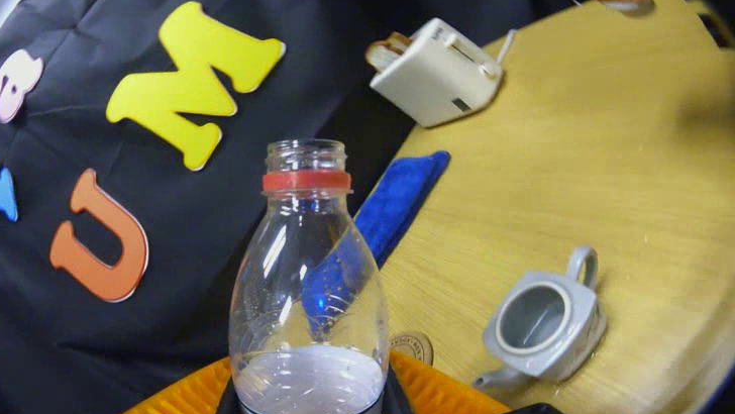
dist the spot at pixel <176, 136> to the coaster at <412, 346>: 58 cm
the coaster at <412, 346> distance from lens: 31 cm
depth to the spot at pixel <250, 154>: 58 cm
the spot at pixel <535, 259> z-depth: 27 cm
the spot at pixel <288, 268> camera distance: 9 cm
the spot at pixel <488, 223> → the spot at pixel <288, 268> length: 32 cm
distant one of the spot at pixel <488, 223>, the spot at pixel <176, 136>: the spot at pixel <176, 136>
